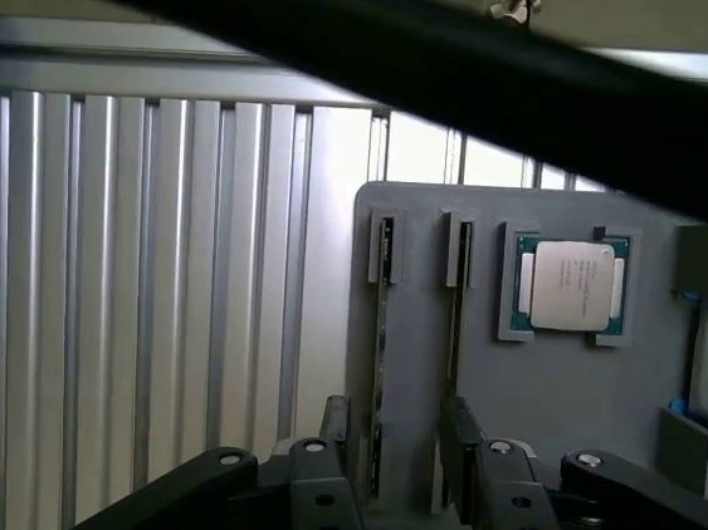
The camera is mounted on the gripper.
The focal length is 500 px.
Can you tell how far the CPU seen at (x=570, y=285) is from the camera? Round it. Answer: 23 centimeters.
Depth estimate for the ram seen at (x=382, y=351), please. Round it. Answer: 25 centimeters.
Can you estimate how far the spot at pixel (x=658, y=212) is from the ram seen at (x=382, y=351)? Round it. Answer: 16 centimeters.
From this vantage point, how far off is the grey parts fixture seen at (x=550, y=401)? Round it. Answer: 25 centimeters.
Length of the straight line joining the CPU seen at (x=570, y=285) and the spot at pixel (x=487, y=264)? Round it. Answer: 4 centimeters.
